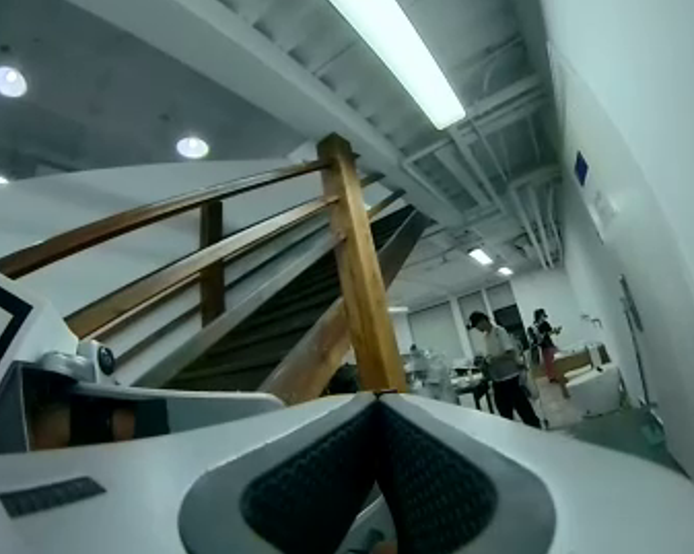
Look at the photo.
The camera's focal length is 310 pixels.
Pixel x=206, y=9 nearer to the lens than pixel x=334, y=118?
Yes.
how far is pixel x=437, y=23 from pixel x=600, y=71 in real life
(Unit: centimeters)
About 96 centimeters apart.
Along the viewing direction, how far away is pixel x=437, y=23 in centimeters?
Roughly 127 centimeters from the viewpoint.
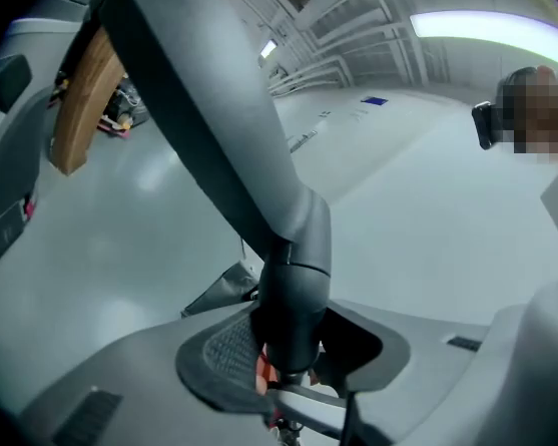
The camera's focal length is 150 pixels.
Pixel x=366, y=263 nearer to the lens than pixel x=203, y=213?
Yes.
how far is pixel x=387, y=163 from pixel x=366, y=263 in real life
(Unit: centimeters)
About 61 centimeters apart.
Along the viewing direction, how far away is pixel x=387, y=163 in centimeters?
Roughly 74 centimeters from the viewpoint.
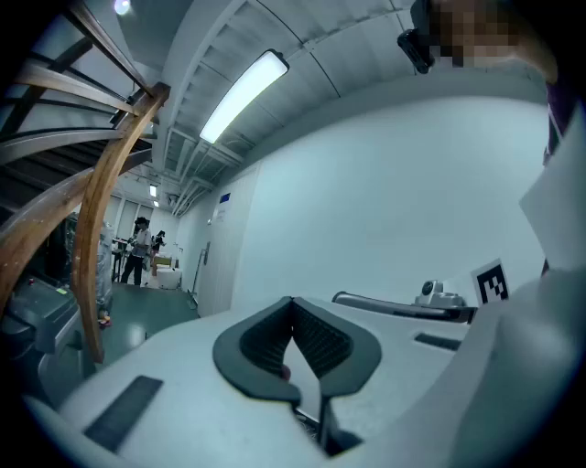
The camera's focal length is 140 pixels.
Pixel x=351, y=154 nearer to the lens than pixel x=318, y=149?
Yes.
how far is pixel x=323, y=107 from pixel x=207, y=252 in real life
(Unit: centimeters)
About 232 centimeters apart.
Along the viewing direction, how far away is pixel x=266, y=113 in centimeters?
Roughly 129 centimeters from the viewpoint.
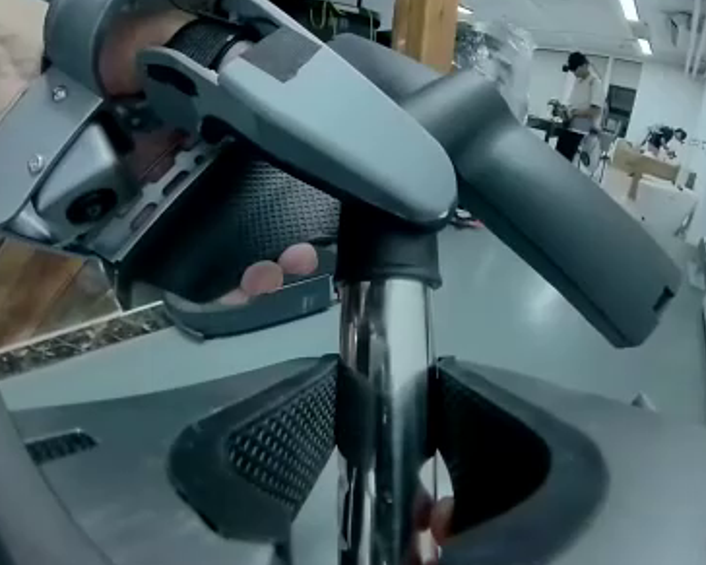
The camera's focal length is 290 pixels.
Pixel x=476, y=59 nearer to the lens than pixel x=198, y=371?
No.
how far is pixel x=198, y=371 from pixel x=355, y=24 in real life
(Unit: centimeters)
About 149 centimeters apart.
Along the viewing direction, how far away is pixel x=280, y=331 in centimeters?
Roughly 95 centimeters from the viewpoint.
